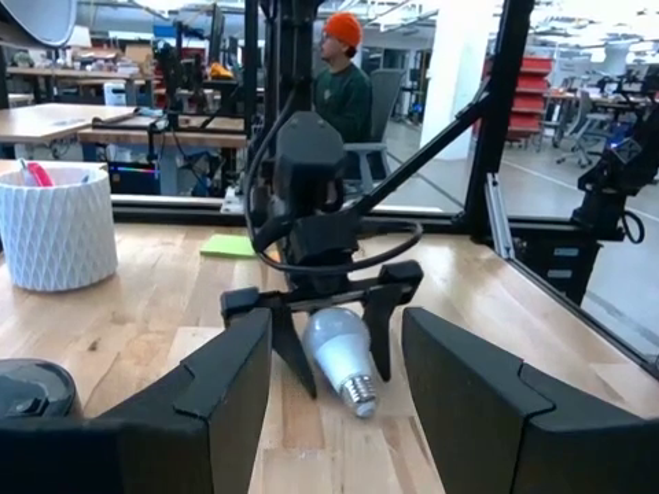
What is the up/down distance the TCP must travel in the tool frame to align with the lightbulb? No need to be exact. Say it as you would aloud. down by thirteen centimetres
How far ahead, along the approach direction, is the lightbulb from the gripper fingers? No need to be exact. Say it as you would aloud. twenty-one centimetres
